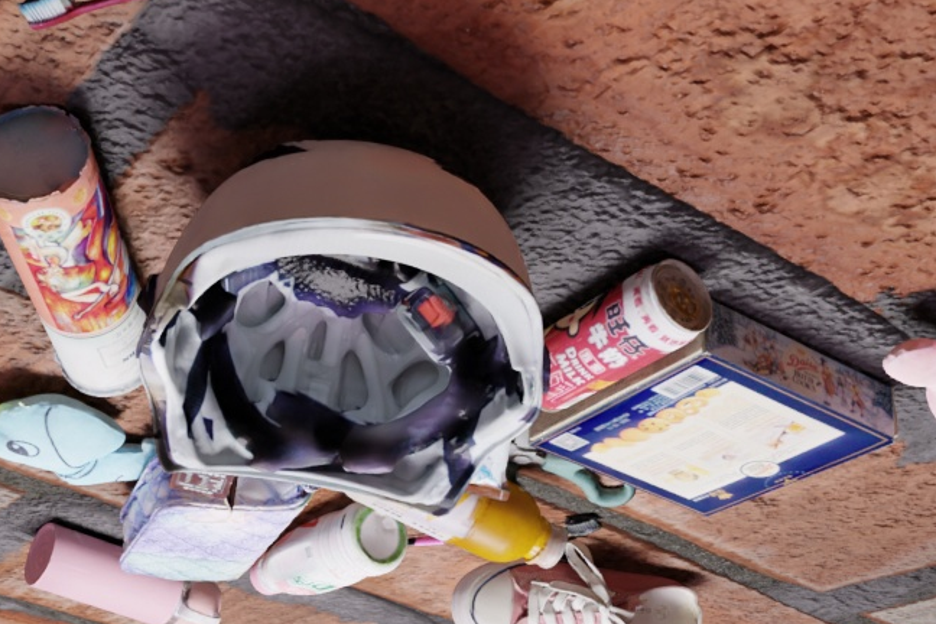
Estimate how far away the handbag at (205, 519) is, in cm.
113.7
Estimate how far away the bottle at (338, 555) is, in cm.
122.4
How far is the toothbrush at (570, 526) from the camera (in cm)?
119.6
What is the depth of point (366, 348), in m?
0.684
